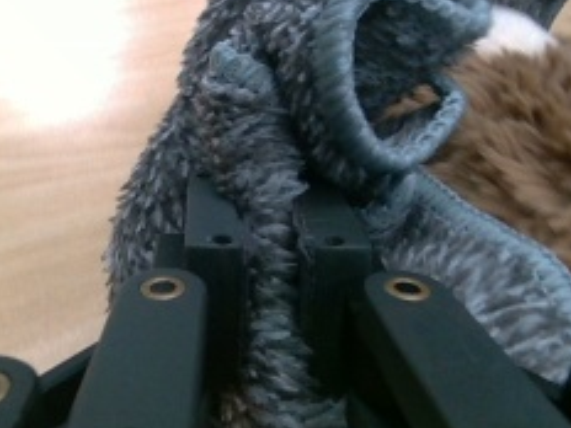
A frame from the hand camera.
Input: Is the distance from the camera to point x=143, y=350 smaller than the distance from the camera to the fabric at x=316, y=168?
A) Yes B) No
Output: A
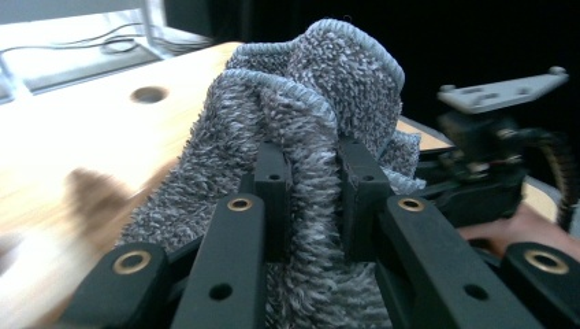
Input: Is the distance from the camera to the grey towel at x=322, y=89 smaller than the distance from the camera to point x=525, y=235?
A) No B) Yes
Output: B
